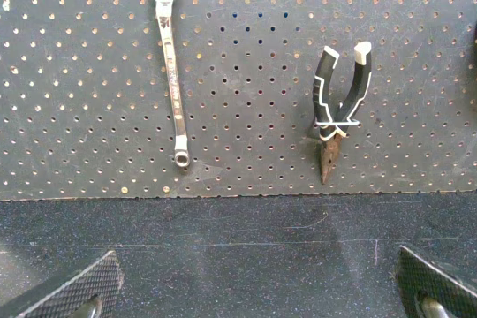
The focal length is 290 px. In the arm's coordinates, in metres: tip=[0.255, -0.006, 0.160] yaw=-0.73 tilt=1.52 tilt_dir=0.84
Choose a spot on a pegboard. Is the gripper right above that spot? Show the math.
Pegboard: pixel (75, 129)
Spot straight below the gripper: below the image
Error right in the image ≈ -0.217 m
Error up in the image ≈ 0.223 m
Image right, in the arm's axes = (cos(yaw), sin(yaw)) = (cos(-0.73), sin(-0.73)) = (0.745, -0.667)
Image up, in the arm's axes = (-sin(yaw), cos(yaw)) = (0.667, 0.745)
Move = error right * image right + error up * image up = -0.217 * (0.745, -0.667) + 0.223 * (0.667, 0.745) = (-0.013, 0.311) m
Target = tip + move = (0.255, -0.006) + (-0.013, 0.311) = (0.242, 0.305) m
Distance to move = sqrt((-0.013)^2 + 0.311^2) = 0.311 m
Lined up (within 0.02 m)? 0.311 >= 0.02, so no
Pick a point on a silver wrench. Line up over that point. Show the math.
Silver wrench: pixel (163, 20)
Spot straight below the gripper: below the image
Error right in the image ≈ -0.097 m
Error up in the image ≈ 0.224 m
Image right, in the arm's axes = (cos(yaw), sin(yaw)) = (cos(-0.73), sin(-0.73)) = (0.745, -0.667)
Image up, in the arm's axes = (-sin(yaw), cos(yaw)) = (0.667, 0.745)
Move = error right * image right + error up * image up = -0.097 * (0.745, -0.667) + 0.224 * (0.667, 0.745) = (0.077, 0.232) m
Target = tip + move = (0.255, -0.006) + (0.077, 0.232) = (0.332, 0.226) m
Distance to move = sqrt(0.077^2 + 0.232^2) = 0.244 m
Lined up to begin with (within 0.02 m)? 0.244 >= 0.02, so no
